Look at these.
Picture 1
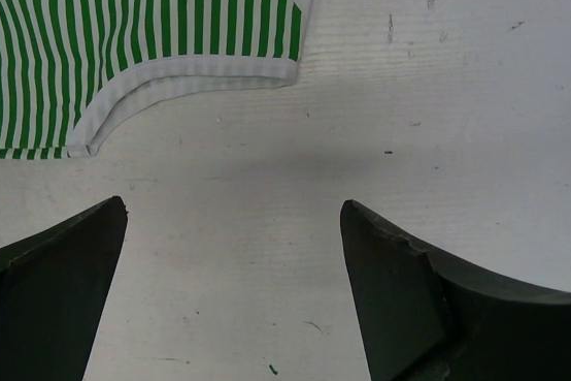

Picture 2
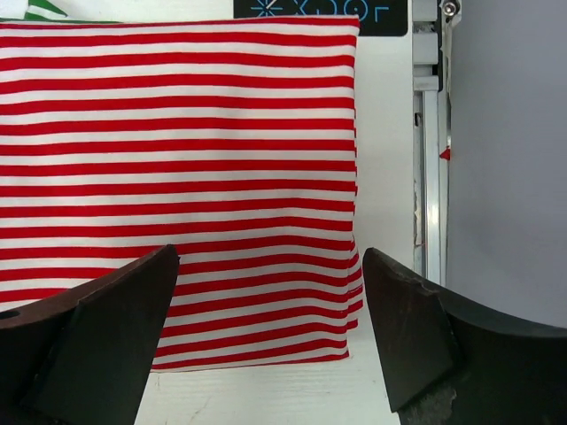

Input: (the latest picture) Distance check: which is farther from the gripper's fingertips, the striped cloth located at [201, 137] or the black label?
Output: The black label.
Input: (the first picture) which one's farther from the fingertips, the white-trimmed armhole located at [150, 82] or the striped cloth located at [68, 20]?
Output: The striped cloth.
